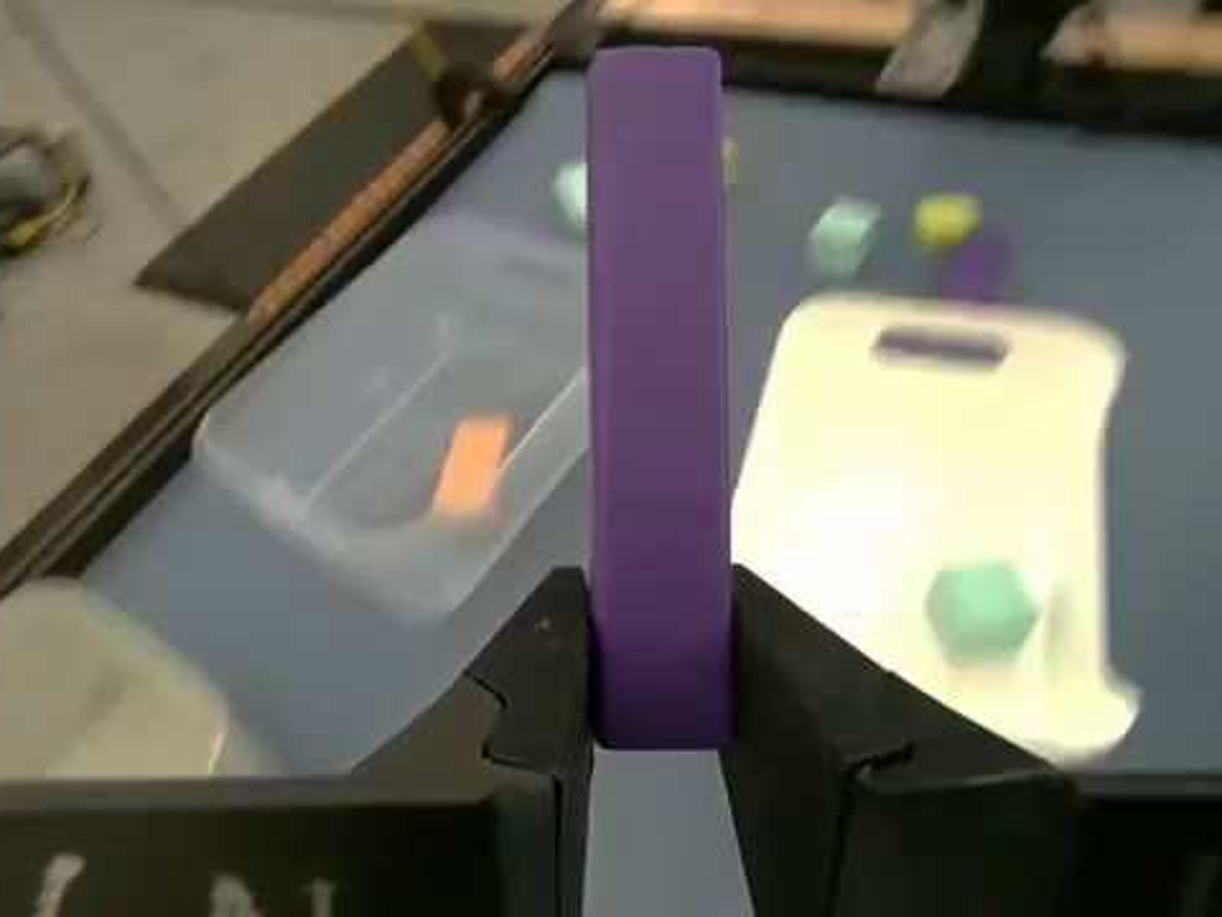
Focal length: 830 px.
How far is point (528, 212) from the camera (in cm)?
61.7
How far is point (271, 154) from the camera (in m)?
2.430
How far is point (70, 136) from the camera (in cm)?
265.2
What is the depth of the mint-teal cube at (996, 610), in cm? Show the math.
Actual size ≈ 4.1 cm
Opposite edges: (931, 619), (1034, 605)
Size in the image = sqrt((1034 - 931)^2 + (619 - 605)^2) = 104 px
Depth = focal length * actual size / size in the image = 830 * 4.1 / 104 = 32.7 cm
